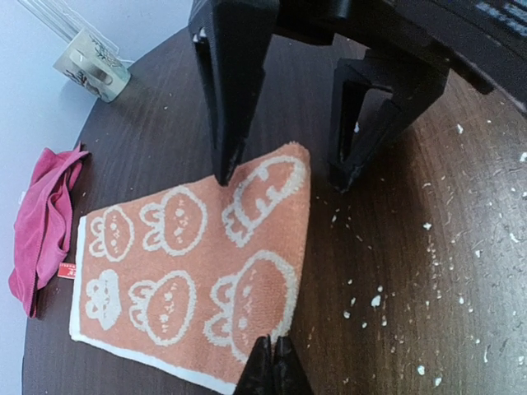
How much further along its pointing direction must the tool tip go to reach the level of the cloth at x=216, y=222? ~0.088 meters
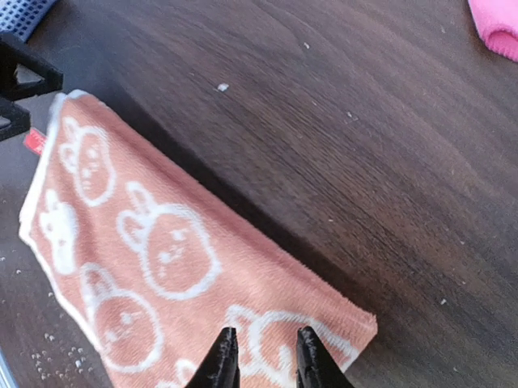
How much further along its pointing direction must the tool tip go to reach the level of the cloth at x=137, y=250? ~0.046 meters
